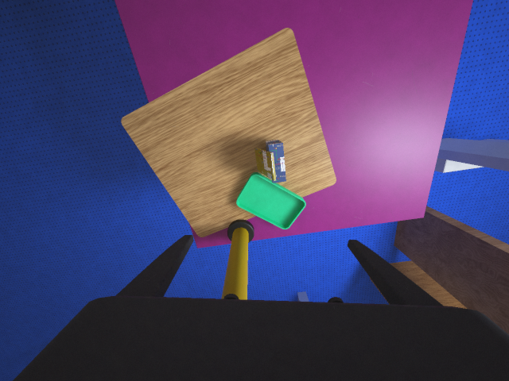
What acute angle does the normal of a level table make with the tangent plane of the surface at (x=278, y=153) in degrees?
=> 90°
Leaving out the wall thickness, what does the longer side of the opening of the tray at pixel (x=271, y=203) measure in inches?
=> 7.3 in
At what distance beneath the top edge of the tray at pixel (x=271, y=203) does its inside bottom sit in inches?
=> 0.8 in
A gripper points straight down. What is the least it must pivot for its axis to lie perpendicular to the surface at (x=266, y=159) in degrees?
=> 73°
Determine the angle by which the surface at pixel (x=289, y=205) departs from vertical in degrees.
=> 90°
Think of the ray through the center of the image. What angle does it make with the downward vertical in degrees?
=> 21°
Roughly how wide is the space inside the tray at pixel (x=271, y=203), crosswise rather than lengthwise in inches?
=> 4.4 in
